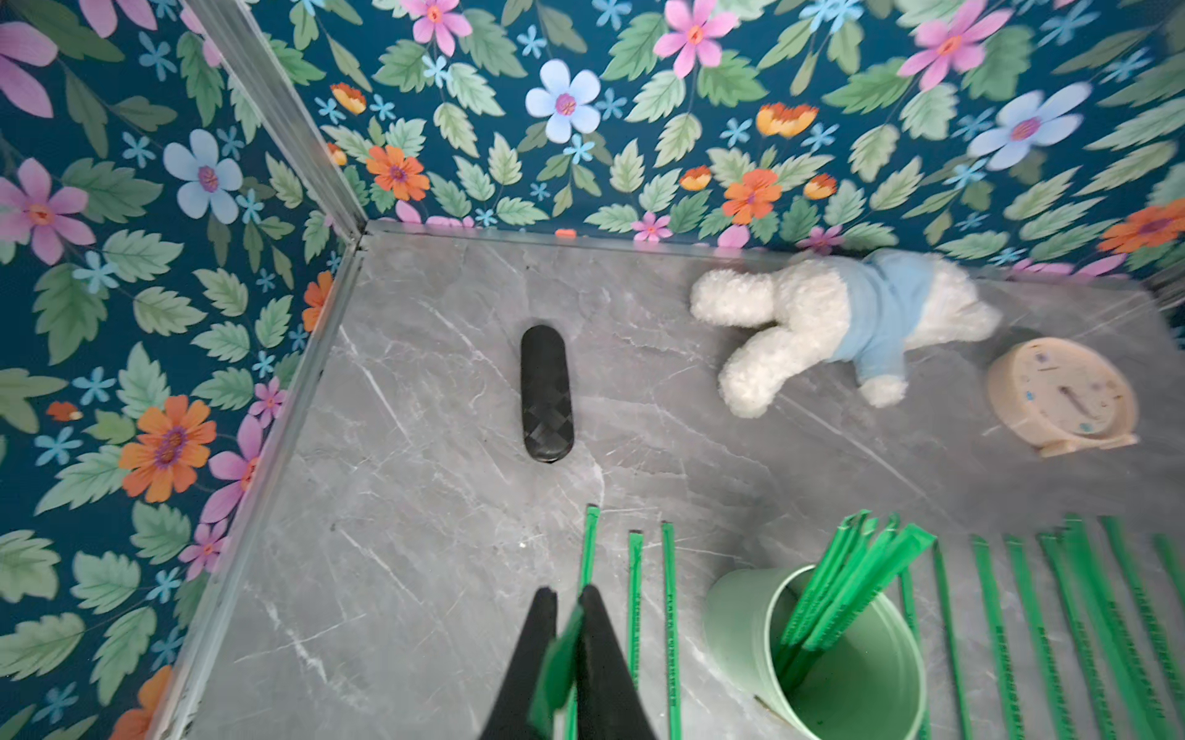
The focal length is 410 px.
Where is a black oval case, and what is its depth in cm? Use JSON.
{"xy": [547, 391], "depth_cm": 48.7}
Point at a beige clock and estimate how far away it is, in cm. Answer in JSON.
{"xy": [1061, 396], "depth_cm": 47.4}
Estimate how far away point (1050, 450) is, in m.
0.474
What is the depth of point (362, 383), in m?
0.540
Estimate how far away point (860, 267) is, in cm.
46.1
